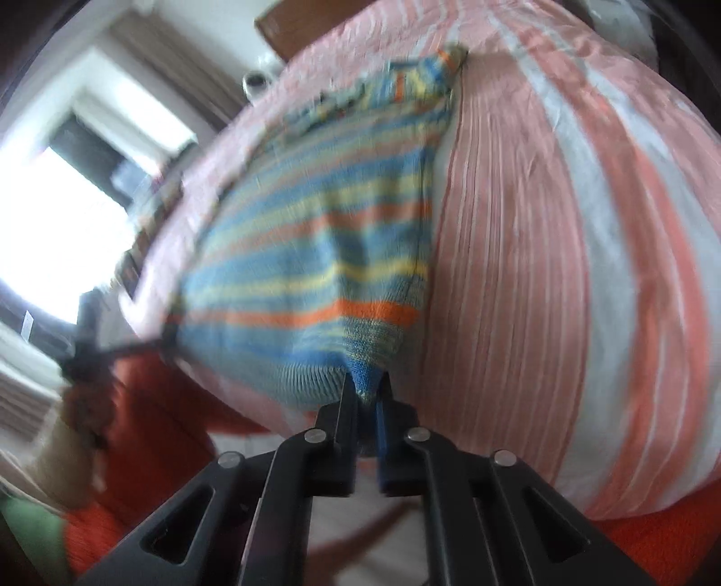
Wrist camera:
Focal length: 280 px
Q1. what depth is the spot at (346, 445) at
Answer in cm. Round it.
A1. ~7 cm

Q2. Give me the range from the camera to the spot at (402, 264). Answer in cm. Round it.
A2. ~13 cm

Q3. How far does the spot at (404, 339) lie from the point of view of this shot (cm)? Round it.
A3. ~12 cm

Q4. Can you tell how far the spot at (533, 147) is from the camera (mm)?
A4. ~124 mm

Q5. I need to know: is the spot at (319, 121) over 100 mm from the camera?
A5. yep

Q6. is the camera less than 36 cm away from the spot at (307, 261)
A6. yep

